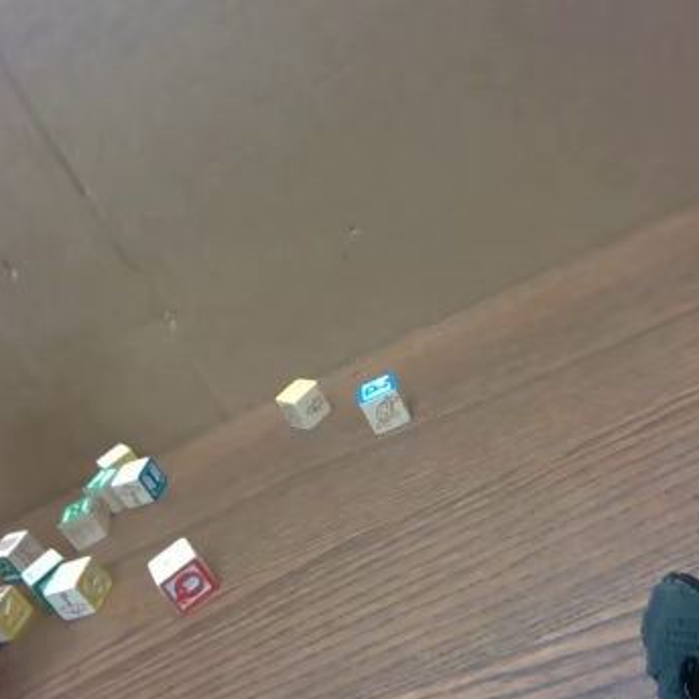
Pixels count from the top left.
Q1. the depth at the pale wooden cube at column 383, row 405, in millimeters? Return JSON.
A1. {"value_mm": 493}

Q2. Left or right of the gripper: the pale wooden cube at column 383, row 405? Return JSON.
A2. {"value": "right"}

